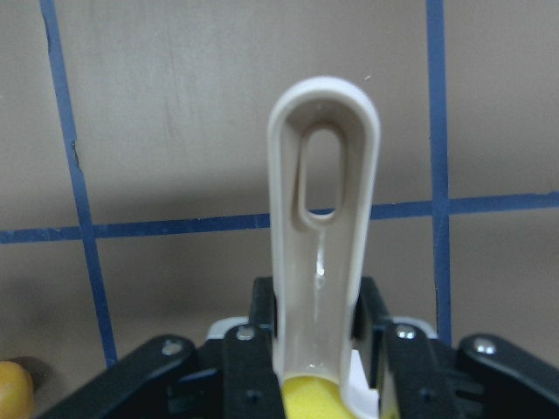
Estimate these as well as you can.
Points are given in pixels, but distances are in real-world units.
The segment joining point 407,68 and point 472,194 has a length of 8.6 centimetres.
The z-distance from the camera to point 96,165 is 27.8 centimetres.
The distance between the camera and point 460,394 comes out to 10.3 centimetres.
As for point 475,352 and point 439,74, the farther away is point 439,74.
Point 541,105 sits 23.6 centimetres from the camera.
The straight-line distance between point 541,105 and point 439,74 is 6.1 centimetres.
The image puts point 472,194 at a depth of 24.7 centimetres.
The depth at point 407,68 is 24.3 centimetres.
